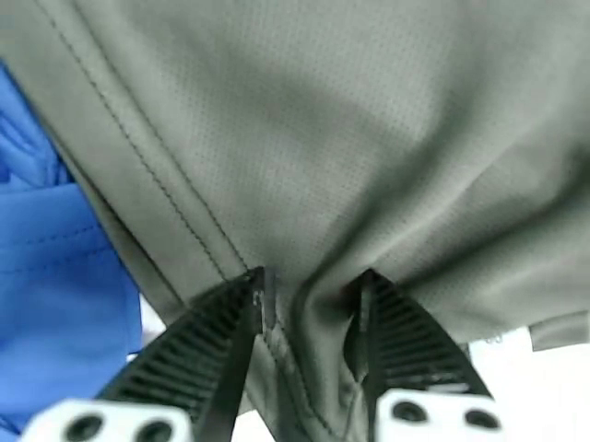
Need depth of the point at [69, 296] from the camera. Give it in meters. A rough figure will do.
0.12 m

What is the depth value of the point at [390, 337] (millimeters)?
94 mm

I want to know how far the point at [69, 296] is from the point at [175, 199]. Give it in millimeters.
43 mm

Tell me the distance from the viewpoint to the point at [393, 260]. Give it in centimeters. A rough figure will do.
13 cm

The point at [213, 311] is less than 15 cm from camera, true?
yes

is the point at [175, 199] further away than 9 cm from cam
yes

